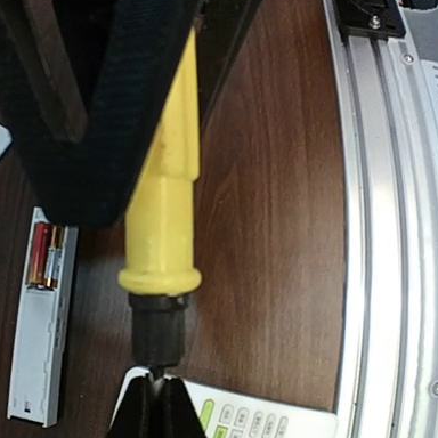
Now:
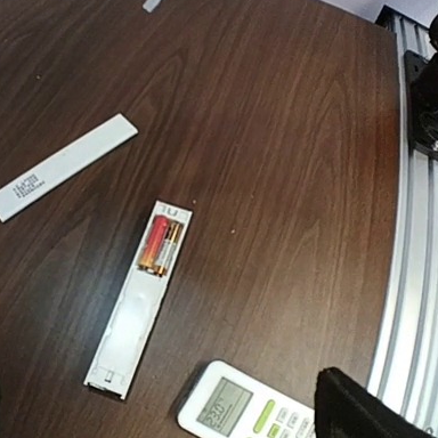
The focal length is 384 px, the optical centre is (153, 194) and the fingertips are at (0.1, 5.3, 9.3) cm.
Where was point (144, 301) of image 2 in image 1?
[42, 321]
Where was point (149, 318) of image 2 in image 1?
[50, 336]
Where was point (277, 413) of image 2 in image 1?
[219, 413]
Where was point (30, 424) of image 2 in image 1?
out of view
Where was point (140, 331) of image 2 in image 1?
[44, 353]
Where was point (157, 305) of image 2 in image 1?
[57, 318]
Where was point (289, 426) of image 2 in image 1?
[237, 425]
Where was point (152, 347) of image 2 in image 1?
[72, 362]
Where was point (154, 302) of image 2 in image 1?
[51, 319]
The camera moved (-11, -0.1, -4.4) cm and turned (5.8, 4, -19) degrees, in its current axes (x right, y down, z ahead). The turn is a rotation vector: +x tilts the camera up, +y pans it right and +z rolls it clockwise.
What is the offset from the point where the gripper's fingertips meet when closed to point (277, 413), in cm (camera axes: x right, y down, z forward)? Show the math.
In image 1: (219, 413)
Lens distortion: too large to triangulate
Depth ≈ 23.3 cm
Right of the camera ≈ 8.8 cm
Down from the camera ≈ 15.5 cm
From the fingertips = (right, down, depth) − fingertips = (8.8, 15.5, 23.3) − (0.1, 5.3, 9.3) = (8.7, 10.2, 14.0) cm
If I closed now, would that point be between the fingertips? no
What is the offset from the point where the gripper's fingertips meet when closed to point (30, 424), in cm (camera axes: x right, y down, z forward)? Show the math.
In image 1: out of view, so can't triangulate
Depth ≈ 23.6 cm
Right of the camera ≈ -8.9 cm
Down from the camera ≈ 16.8 cm
From the fingertips = (right, down, depth) − fingertips = (-8.9, 16.8, 23.6) − (0.1, 5.3, 9.3) = (-9.0, 11.5, 14.3) cm
If I closed now, would that point be between the fingertips? no
